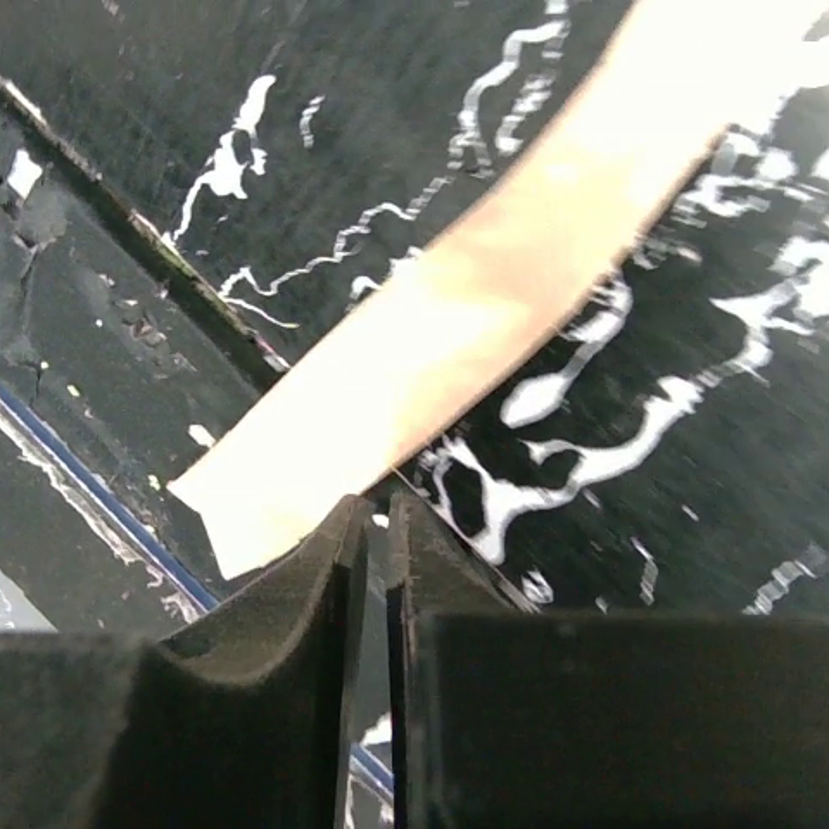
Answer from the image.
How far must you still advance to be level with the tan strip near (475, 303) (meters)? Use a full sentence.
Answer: Ignoring sideways offset, the tan strip near (475, 303) is ahead of the fingertips along the approach axis by 0.028 m.
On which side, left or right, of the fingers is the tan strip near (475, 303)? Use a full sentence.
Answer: Compared with the jaws, the tan strip near (475, 303) is off to the right.
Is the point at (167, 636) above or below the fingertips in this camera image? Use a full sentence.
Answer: The point at (167, 636) appears below the fingertips in the camera image.
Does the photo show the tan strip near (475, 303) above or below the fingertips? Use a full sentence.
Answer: The tan strip near (475, 303) appears above the fingertips in the photo.
